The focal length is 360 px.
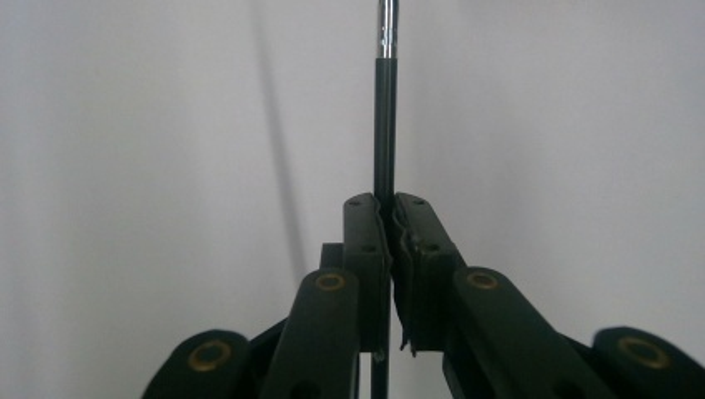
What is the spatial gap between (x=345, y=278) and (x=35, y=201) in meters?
0.172

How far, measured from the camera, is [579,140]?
184 mm

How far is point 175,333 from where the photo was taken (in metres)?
0.161

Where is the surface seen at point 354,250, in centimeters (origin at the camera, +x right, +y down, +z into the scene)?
(0.1, 1.1, 7.6)

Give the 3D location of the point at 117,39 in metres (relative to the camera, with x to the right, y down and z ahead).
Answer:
(-0.114, -0.078, 0.175)

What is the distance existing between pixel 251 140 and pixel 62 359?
12.7 centimetres

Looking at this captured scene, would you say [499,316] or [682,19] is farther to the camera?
[682,19]

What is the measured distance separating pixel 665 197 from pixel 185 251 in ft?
0.783

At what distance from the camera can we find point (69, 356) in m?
0.157

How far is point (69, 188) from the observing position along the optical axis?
16.5cm

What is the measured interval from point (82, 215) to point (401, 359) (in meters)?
0.160

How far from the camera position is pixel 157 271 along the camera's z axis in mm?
163

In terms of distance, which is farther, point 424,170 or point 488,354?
point 424,170

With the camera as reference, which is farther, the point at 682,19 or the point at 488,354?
the point at 682,19

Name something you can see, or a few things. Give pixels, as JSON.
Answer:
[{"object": "pen", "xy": [383, 107]}]

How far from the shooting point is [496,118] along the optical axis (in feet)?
0.600

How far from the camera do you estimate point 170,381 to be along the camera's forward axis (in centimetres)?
4.8

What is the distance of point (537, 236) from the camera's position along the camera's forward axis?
0.177 metres
